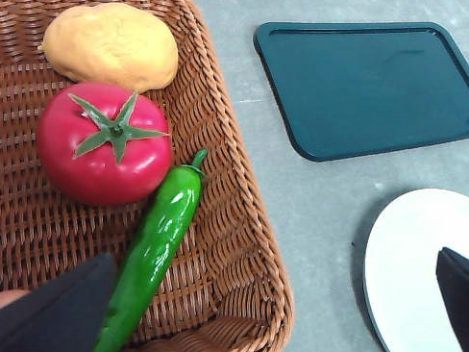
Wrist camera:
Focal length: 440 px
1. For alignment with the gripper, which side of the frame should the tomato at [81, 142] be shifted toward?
right
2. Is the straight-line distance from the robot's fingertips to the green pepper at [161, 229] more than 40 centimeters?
No.
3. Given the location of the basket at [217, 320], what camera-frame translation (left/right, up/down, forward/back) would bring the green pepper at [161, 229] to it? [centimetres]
3.6 to the right, 6.4 down, 1.0 forward
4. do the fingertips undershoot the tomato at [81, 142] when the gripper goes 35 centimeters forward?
No.
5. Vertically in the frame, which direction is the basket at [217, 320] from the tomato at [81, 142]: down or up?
down
